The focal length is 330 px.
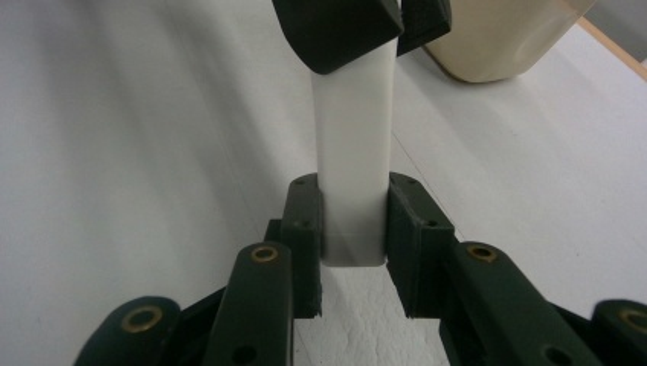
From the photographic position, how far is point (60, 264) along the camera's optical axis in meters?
0.113

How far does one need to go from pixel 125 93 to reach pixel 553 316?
17.8 centimetres

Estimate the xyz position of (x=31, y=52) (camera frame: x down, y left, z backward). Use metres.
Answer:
(-0.061, 0.137, -0.155)

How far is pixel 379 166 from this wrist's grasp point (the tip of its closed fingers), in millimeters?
33

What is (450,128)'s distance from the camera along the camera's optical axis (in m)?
0.204

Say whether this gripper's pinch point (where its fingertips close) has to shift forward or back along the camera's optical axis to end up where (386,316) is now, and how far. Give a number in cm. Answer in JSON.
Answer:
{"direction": "forward", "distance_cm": 2.0}

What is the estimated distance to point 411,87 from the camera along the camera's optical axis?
0.215m

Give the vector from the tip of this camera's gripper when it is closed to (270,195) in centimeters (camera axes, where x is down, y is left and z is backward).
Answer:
(-0.1, 3.2, -3.5)

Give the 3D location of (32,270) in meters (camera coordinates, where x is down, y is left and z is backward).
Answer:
(0.030, 0.097, -0.110)

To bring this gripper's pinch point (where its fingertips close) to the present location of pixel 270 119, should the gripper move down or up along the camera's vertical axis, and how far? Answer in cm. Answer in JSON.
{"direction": "up", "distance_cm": 3.9}

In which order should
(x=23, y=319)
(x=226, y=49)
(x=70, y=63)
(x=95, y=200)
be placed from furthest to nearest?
(x=226, y=49), (x=70, y=63), (x=95, y=200), (x=23, y=319)

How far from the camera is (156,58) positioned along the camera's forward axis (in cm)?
17.3

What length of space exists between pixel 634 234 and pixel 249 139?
22.9 cm

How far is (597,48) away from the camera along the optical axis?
1.067 feet

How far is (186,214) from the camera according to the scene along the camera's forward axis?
0.438ft

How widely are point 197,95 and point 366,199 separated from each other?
0.121m

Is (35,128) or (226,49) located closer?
(35,128)

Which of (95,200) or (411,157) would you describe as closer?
(95,200)

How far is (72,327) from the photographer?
105 mm

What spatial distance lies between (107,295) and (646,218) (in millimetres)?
292

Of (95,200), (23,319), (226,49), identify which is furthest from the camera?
(226,49)

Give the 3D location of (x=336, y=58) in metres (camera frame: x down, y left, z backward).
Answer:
(-0.024, -0.003, -0.065)

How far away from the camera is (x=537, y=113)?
0.778 ft

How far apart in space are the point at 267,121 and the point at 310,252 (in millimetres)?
115

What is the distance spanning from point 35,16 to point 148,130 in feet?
0.302

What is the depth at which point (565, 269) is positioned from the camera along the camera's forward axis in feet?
0.554

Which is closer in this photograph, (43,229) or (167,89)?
(43,229)
